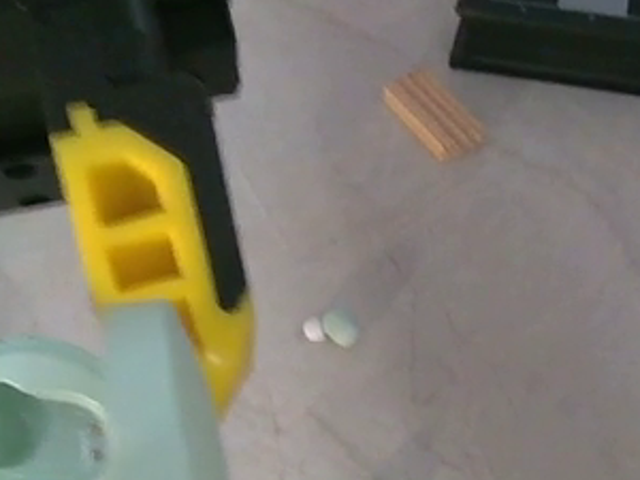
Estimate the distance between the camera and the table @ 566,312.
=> 42.1 cm.
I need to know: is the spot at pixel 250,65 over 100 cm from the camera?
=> No.
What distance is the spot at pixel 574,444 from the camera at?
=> 37.5 cm.
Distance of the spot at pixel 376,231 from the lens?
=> 45.8 cm.
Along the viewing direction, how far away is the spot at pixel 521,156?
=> 48.8 cm.
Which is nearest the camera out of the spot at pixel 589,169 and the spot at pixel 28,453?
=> The spot at pixel 28,453.
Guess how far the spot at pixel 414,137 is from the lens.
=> 50.0 cm.
